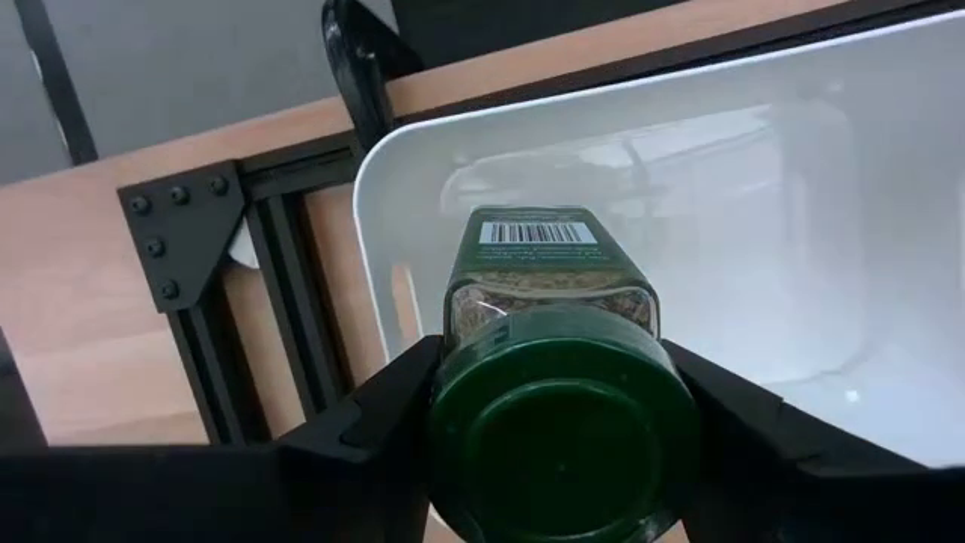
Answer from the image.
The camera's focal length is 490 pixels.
* **the green lid at (557,395) distance from fingertips:** 1.5 inches.
